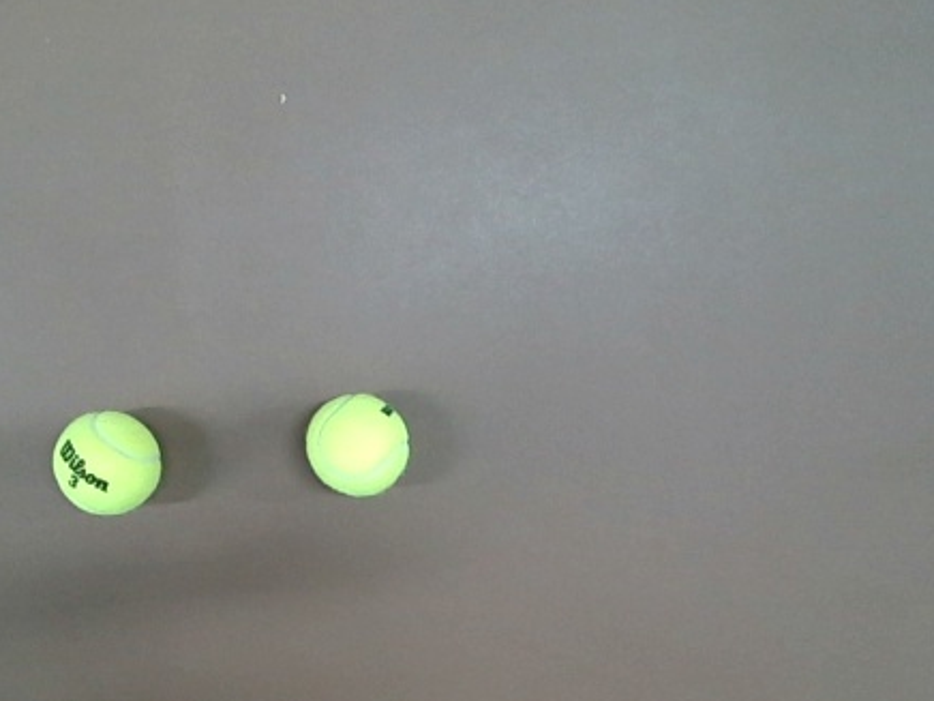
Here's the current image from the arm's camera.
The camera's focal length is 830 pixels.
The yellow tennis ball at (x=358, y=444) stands 2.3 inches high.
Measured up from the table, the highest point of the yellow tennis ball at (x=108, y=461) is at 2.5 inches.
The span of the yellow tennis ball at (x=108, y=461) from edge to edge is 2.6 inches.
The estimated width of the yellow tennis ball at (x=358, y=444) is 2.6 inches.
